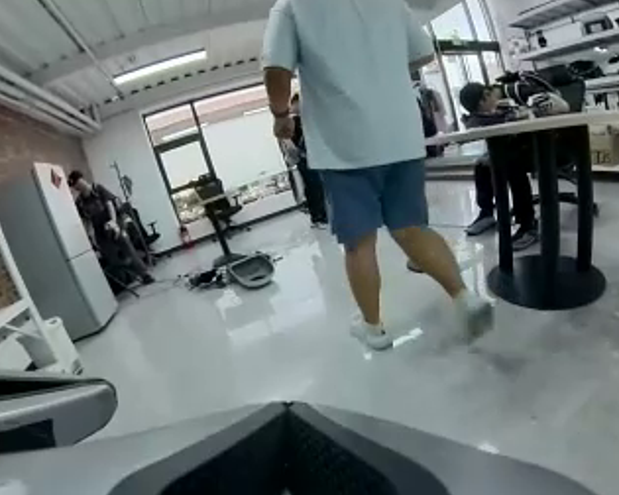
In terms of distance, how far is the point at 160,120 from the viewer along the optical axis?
168.99 inches

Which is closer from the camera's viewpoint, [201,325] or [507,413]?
[507,413]

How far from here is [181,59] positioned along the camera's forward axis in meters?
3.007

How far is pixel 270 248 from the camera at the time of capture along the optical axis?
10.249ft

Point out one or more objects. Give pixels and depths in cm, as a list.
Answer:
- person [354, 105]: 80.6 cm

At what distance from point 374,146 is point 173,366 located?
1363 mm

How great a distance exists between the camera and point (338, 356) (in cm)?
113.6

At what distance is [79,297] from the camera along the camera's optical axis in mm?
1943

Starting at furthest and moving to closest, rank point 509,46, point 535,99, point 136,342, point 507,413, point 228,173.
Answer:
point 228,173 → point 509,46 → point 136,342 → point 535,99 → point 507,413

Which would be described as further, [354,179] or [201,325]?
[201,325]

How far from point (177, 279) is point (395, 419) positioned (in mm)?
2751

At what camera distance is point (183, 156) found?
4445mm

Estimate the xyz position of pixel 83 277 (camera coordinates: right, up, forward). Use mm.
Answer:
(-1809, -228, 2007)

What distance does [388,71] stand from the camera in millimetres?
803

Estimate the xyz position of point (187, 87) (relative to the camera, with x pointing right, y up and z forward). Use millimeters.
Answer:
(-1921, 2602, 4263)

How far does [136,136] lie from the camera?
4.234 meters

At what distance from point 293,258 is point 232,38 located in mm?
3167

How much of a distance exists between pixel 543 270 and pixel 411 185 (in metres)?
0.657
